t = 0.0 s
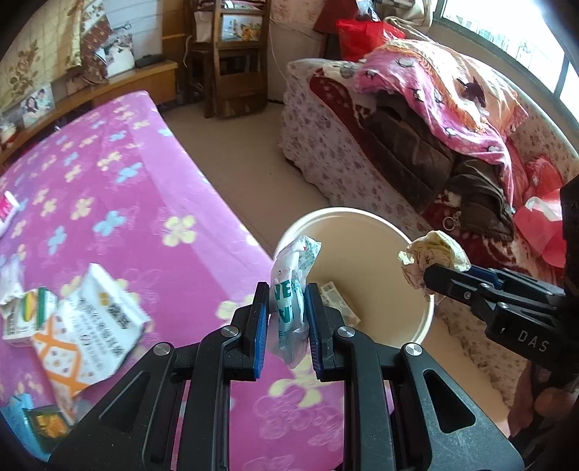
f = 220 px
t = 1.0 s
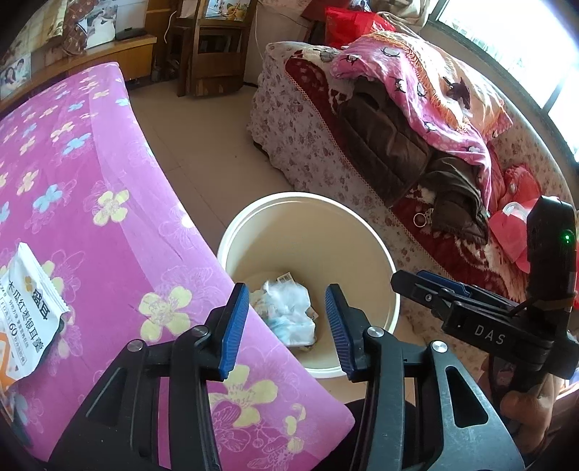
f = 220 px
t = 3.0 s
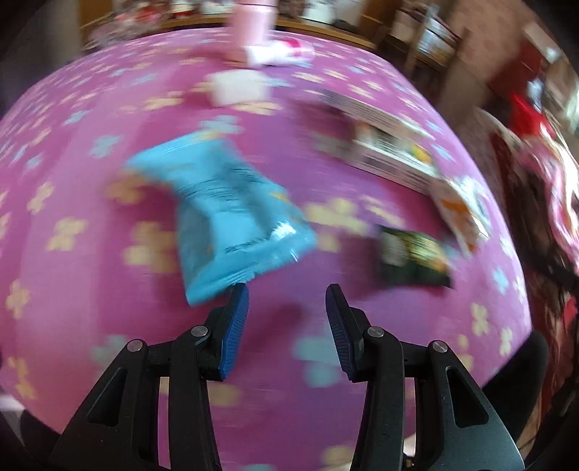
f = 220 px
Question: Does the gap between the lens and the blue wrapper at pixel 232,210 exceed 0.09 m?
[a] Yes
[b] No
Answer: a

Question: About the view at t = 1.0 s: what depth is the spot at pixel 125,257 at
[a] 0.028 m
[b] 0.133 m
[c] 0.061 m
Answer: b

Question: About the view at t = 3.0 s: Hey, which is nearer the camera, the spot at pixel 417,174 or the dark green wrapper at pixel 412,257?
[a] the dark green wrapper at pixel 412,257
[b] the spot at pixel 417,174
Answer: a

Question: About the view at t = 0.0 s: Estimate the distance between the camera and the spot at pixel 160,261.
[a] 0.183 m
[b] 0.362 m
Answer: a

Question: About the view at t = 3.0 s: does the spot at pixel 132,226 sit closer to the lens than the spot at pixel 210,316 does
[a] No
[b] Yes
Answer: a

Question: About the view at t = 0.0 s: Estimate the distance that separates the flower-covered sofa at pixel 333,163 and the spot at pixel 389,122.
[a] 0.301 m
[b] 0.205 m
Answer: a

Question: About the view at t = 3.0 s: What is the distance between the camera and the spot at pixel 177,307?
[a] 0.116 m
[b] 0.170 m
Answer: a

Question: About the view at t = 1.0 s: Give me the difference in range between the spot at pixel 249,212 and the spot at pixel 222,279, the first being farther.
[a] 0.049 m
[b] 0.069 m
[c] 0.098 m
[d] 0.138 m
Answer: d

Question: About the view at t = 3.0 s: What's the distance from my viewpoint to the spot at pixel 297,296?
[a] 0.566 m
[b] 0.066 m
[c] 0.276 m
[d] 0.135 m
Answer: d

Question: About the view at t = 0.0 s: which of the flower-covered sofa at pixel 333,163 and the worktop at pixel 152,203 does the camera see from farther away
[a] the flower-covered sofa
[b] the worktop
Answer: a

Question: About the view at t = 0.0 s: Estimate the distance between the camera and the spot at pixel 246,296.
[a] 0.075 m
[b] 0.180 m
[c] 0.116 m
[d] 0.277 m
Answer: b

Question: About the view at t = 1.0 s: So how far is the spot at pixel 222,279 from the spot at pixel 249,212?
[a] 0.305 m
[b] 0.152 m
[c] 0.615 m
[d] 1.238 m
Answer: b

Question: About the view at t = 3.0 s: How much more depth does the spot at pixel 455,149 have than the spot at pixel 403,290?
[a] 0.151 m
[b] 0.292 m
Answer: a

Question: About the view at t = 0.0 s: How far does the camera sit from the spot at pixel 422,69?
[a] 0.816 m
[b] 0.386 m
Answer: b

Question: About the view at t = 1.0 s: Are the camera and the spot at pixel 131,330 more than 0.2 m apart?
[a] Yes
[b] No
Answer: b

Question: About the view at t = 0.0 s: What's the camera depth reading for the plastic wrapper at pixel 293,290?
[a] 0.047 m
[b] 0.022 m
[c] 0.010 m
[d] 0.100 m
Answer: d

